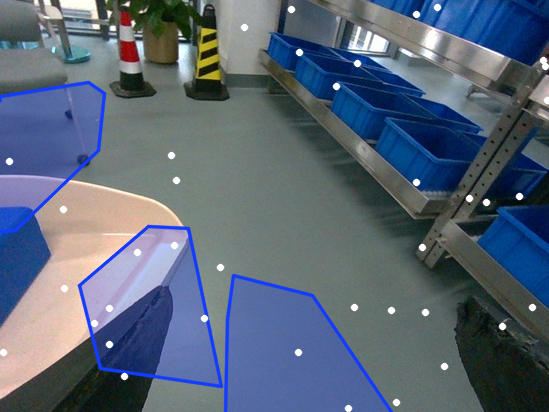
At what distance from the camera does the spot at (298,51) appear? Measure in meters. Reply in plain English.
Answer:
In camera coordinates, the spot at (298,51) has a depth of 2.31 m.
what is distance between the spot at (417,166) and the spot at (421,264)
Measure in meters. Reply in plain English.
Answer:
The segment joining the spot at (417,166) and the spot at (421,264) has a length of 0.50 m.
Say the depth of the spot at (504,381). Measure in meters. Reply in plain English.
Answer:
Measured from the camera, the spot at (504,381) is 0.08 m away.
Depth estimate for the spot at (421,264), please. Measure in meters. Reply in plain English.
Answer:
The spot at (421,264) is at a depth of 1.67 m.
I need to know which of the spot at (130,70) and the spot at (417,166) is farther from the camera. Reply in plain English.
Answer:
When the spot at (130,70) and the spot at (417,166) are compared by camera distance, the farther is the spot at (130,70).
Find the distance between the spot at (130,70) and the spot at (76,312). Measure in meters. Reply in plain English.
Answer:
Going straight from the spot at (130,70) to the spot at (76,312) covers 2.62 m.
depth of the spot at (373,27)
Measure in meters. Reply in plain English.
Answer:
The range from the camera to the spot at (373,27) is 1.57 m.
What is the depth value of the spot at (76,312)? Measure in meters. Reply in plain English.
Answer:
In camera coordinates, the spot at (76,312) has a depth of 0.23 m.
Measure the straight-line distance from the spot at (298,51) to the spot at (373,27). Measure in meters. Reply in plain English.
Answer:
Between the spot at (298,51) and the spot at (373,27), the distance is 0.83 m.
